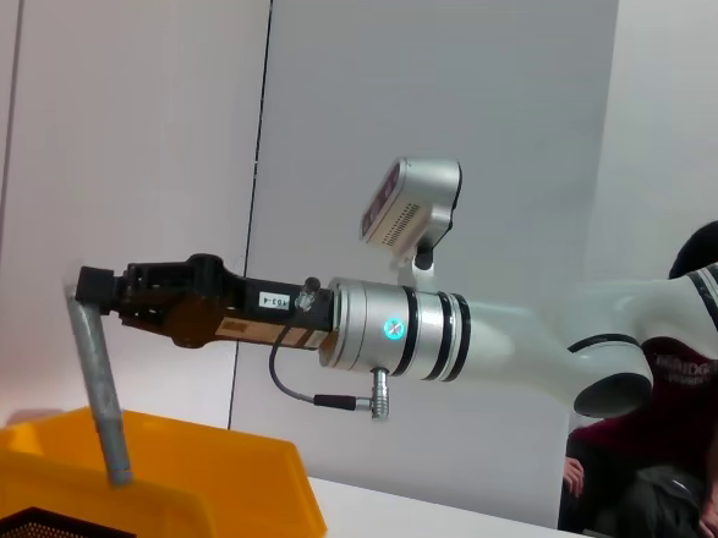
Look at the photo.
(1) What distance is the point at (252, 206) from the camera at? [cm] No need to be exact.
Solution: Depth: 92 cm.
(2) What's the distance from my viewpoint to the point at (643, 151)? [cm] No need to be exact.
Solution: Looks like 213 cm.
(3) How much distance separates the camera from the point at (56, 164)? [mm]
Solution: I'd estimate 577 mm.
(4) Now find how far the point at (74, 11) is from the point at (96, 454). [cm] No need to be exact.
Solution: Roughly 35 cm in a straight line.
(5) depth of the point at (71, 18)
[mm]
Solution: About 581 mm from the camera.
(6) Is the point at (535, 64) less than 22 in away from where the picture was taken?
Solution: Nope.
